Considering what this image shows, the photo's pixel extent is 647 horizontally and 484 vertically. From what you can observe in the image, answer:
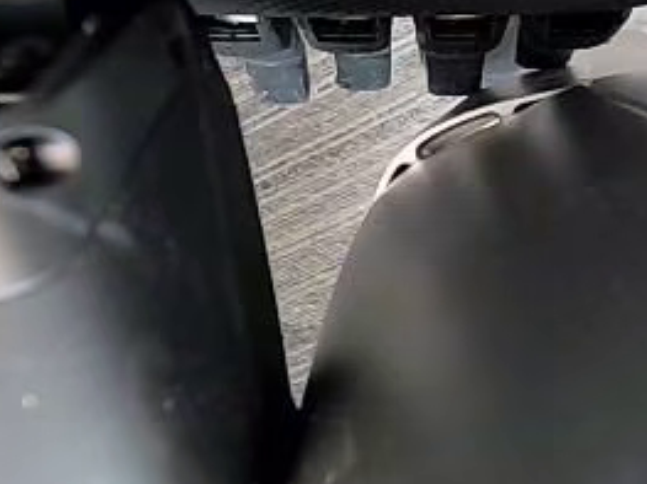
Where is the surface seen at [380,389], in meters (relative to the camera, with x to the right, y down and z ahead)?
(0.006, 0.015, 0.072)

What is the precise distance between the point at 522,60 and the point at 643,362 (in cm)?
8.2

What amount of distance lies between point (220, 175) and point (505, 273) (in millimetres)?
34

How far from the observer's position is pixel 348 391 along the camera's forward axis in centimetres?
7.4

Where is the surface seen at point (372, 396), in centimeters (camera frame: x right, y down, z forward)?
(0.5, 1.5, 7.2)

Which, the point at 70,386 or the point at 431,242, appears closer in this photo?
the point at 70,386

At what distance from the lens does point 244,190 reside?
0.068 metres

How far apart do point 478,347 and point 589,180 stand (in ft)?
0.113

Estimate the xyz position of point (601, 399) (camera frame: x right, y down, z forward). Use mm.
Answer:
(23, 13, 60)

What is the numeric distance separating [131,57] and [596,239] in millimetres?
52

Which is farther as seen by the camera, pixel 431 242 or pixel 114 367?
pixel 431 242

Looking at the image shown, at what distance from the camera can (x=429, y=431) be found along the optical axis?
0.065 metres

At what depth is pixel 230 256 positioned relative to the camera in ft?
0.202

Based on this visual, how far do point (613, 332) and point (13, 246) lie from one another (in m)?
0.050

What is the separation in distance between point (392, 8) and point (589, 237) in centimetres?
3.7

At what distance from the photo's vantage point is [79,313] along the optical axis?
4.9cm

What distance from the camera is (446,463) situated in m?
0.061

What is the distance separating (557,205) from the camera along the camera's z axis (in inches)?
3.46

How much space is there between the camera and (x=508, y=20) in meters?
0.118

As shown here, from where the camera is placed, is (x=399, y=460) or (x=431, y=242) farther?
(x=431, y=242)

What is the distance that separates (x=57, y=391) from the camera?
5.1 cm
